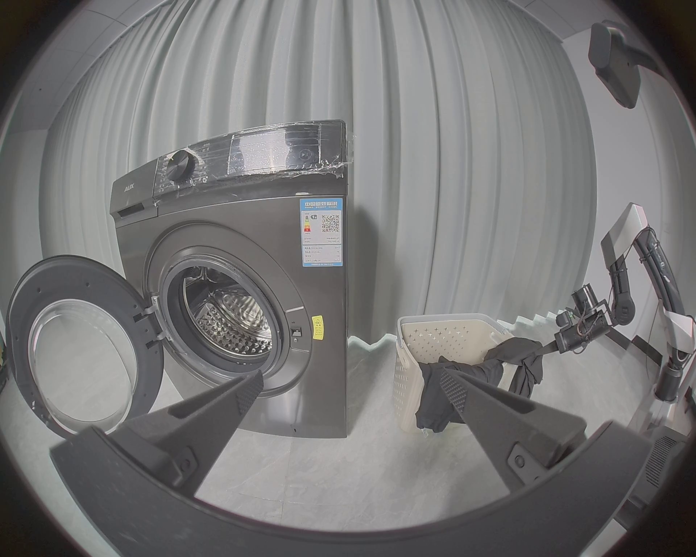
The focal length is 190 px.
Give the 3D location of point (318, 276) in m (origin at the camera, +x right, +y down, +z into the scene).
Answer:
(-0.051, -0.002, 0.321)

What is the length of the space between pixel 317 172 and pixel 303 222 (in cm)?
7.9

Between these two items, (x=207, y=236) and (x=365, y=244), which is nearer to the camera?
(x=207, y=236)

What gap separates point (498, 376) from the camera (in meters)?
0.39

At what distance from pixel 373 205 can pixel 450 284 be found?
57.1cm

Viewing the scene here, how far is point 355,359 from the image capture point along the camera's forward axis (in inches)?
36.03

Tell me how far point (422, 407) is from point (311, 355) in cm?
30.8

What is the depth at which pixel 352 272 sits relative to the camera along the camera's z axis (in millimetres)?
939

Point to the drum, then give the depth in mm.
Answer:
(227, 320), 616 mm

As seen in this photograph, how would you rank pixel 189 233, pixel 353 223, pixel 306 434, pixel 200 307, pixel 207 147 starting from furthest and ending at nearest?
pixel 353 223 → pixel 200 307 → pixel 306 434 → pixel 189 233 → pixel 207 147

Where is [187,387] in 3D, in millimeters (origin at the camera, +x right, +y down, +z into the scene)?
(-518, 355, 441)

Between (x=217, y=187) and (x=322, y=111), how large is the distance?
2.254 ft

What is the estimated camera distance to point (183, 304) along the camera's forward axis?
41.5 centimetres

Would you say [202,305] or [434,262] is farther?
[434,262]

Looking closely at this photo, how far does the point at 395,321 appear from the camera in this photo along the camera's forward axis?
41.18 inches

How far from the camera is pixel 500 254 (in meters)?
0.91

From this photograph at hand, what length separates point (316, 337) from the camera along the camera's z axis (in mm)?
362

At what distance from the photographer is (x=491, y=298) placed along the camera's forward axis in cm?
99.8

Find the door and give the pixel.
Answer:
[79,348]
